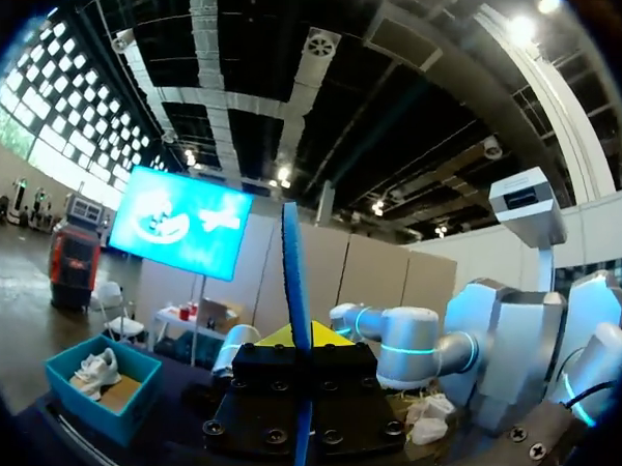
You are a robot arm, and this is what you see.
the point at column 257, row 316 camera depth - 206.8 cm.
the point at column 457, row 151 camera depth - 451.2 cm.
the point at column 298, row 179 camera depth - 752.0 cm.
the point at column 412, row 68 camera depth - 312.9 cm.
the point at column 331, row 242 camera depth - 225.2 cm.
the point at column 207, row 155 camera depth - 694.3 cm.
